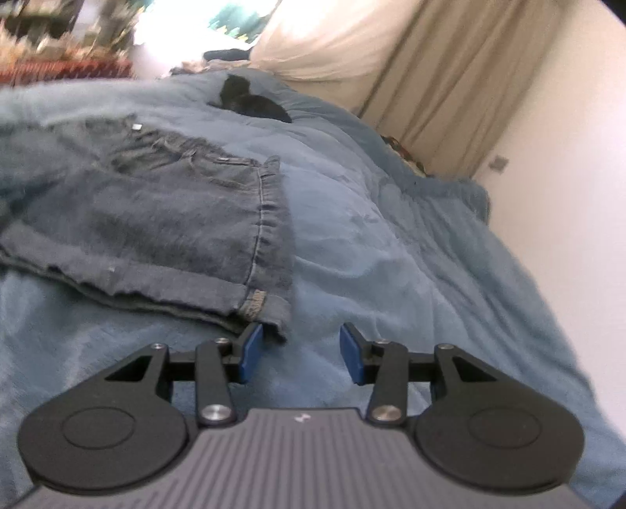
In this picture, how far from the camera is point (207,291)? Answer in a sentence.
That's 17.3 centimetres.
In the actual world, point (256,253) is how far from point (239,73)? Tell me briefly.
149.1 centimetres
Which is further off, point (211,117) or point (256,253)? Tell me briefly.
Point (211,117), I'd say.
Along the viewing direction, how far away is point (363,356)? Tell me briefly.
Looks like 8.9 centimetres.
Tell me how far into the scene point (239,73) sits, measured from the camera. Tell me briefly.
Maybe 129.2 centimetres.
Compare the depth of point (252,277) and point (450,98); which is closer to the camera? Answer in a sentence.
That's point (252,277).
